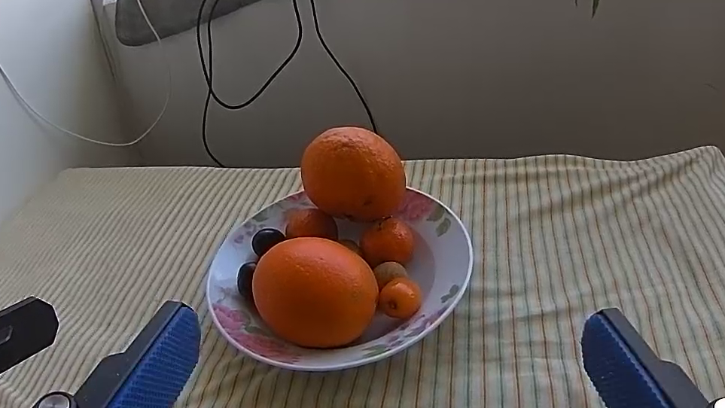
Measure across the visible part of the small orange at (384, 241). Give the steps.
Physical size ≈ 3.6 cm
Edges: (361, 244), (414, 238)
Size in the image = √((414 − 361)² + (244 − 238)²) = 53 px
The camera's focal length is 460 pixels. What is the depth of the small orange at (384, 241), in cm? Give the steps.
Depth = focal length × physical size ÷ size in the image = 460 × 3.6 ÷ 53 = 31.2 cm
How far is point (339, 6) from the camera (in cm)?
55.6
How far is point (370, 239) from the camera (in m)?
0.311
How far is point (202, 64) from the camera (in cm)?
57.1
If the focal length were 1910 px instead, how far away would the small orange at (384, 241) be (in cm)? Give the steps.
Depth = focal length × physical size ÷ size in the image = 1910 × 3.6 ÷ 53 = 129.7 cm
